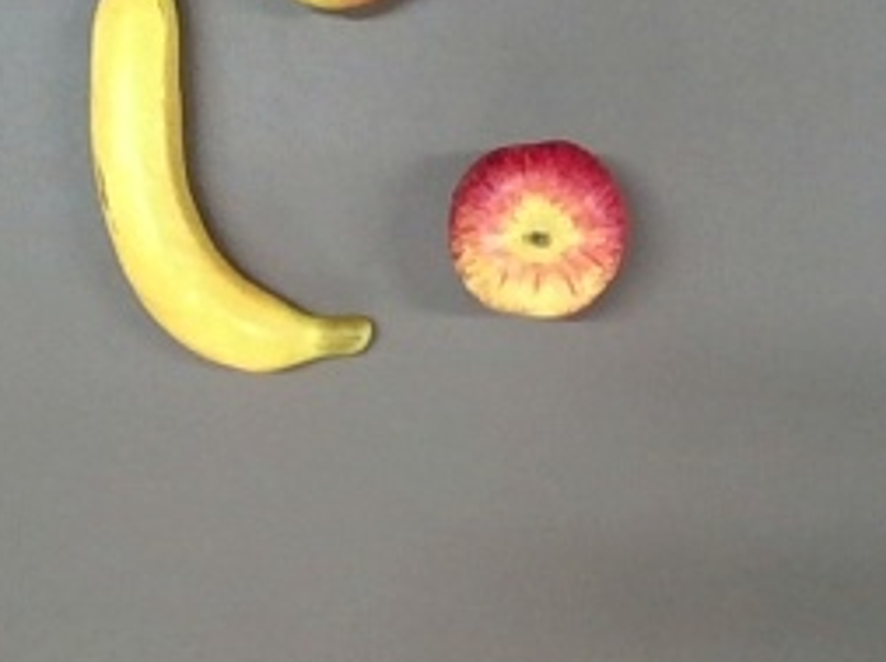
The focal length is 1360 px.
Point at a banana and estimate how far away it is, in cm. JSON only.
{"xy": [232, 320], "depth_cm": 58.7}
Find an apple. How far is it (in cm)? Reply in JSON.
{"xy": [537, 215], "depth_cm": 54.7}
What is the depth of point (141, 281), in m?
0.582
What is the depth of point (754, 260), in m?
0.608
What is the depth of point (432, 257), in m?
0.613
